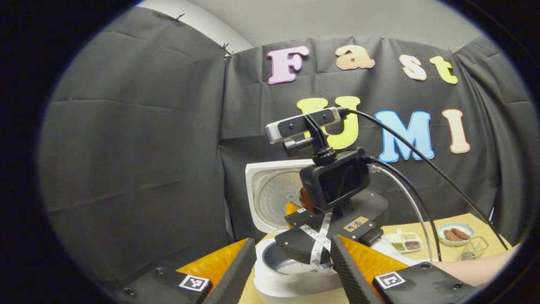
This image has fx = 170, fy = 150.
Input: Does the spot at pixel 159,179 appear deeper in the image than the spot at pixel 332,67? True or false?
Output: false
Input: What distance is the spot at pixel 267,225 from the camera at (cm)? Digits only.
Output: 50.6
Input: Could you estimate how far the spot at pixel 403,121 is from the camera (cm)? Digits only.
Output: 74.1
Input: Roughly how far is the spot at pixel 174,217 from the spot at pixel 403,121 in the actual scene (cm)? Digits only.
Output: 136.6
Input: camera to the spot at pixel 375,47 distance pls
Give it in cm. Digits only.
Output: 78.7
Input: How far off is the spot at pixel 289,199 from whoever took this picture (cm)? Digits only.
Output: 49.5
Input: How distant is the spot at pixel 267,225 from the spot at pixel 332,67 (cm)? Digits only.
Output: 105.1
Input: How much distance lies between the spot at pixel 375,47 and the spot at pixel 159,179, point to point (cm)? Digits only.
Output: 156.4
